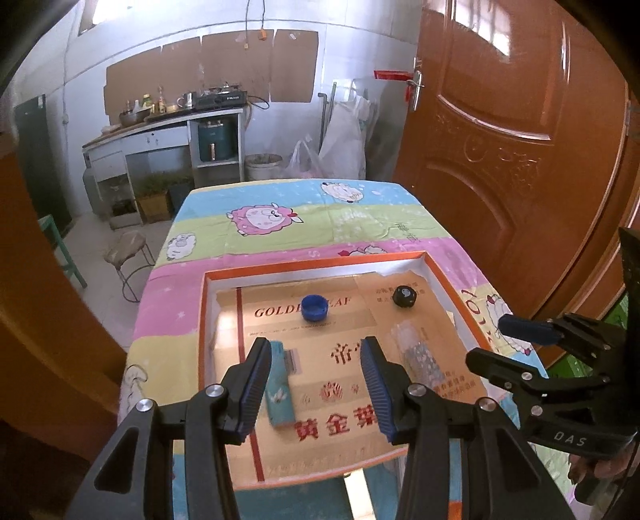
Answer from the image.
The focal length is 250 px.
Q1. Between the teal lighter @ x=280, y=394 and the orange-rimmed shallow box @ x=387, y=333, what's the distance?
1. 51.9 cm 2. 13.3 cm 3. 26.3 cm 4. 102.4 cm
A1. 2

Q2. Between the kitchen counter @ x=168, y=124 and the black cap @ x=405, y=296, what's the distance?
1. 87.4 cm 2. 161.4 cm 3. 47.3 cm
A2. 2

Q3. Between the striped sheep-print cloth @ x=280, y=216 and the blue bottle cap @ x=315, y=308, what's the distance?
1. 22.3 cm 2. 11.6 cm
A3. 1

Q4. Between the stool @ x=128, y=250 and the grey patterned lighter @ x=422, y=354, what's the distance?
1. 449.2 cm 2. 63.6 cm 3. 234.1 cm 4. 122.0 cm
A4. 4

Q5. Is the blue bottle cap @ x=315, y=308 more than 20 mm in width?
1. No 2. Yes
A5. 2

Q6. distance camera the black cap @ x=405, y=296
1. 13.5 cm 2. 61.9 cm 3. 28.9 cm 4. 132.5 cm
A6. 3

